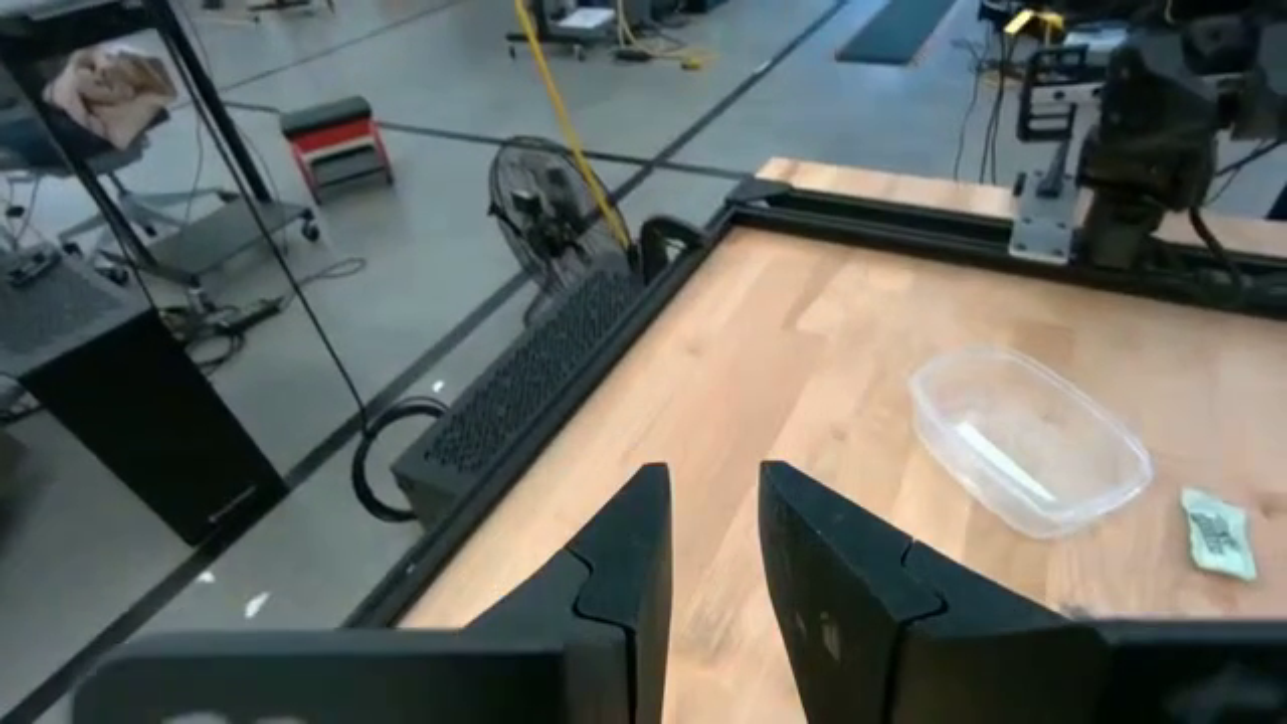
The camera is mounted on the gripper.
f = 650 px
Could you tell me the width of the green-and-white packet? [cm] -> The green-and-white packet measures 3.4 cm across.
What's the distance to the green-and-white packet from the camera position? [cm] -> The green-and-white packet sits 39.8 cm from the camera.
